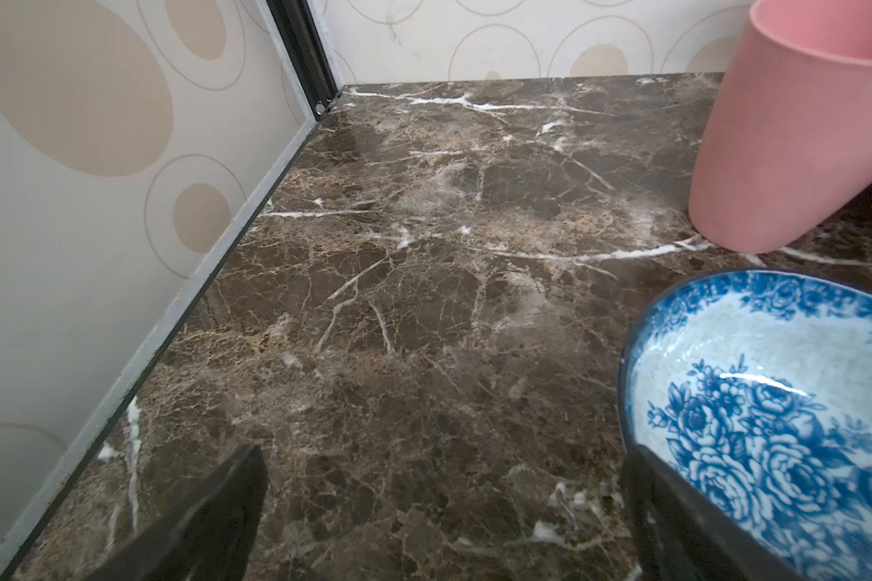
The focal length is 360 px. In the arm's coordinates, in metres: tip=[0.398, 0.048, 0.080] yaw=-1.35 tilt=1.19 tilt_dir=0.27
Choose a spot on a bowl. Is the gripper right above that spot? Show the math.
Bowl: at (788, 381)
Where the gripper would land: (466, 512)
Error right in the picture ≈ 0.135 m
Error up in the picture ≈ 0.036 m
Picture right, in the arm's axes = (cos(yaw), sin(yaw)) = (cos(-1.35), sin(-1.35)) = (0.219, -0.976)
Picture up, in the arm's axes = (-sin(yaw), cos(yaw)) = (0.976, 0.219)
Move = error right · picture right + error up · picture up = 0.135 · (0.219, -0.976) + 0.036 · (0.976, 0.219) = (0.065, -0.124) m
Goal = tip + move = (0.398, 0.048) + (0.065, -0.124) = (0.463, -0.076) m
Distance to move = √(0.065² + (-0.124)²) = 0.140 m
Lined up (within 0.02 m)? 0.140 ≥ 0.02, so no
